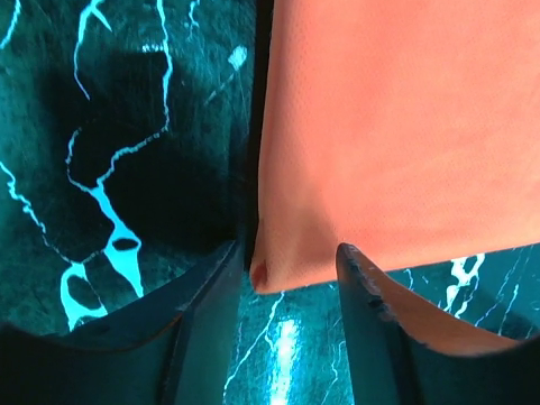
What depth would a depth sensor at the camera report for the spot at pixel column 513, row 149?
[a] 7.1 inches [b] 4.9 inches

a

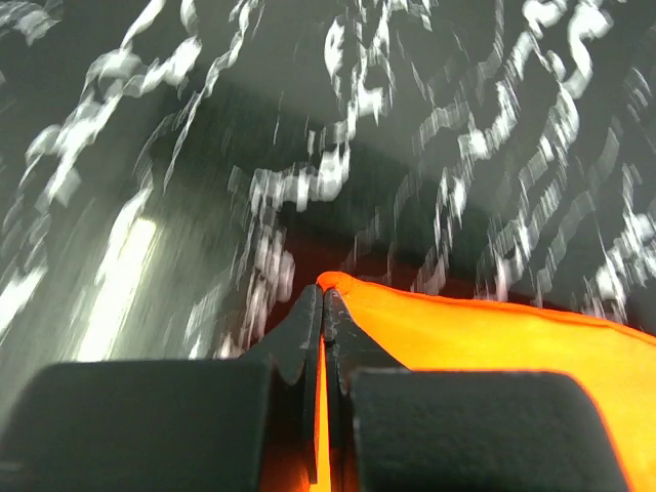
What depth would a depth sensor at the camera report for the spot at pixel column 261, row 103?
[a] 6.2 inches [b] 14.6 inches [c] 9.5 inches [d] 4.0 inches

c

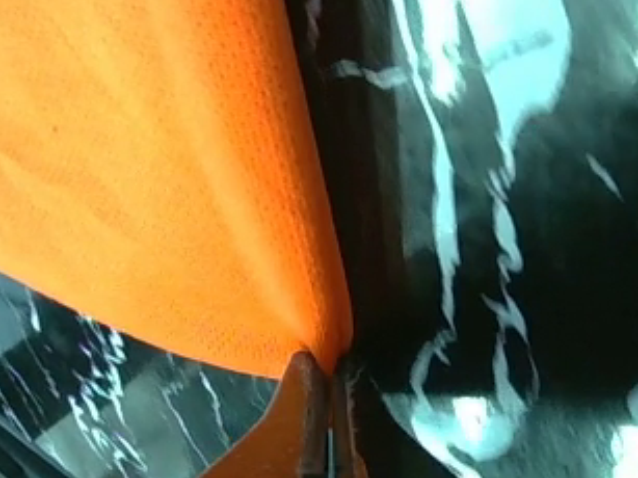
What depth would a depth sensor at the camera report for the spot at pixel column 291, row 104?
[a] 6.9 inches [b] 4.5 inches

b

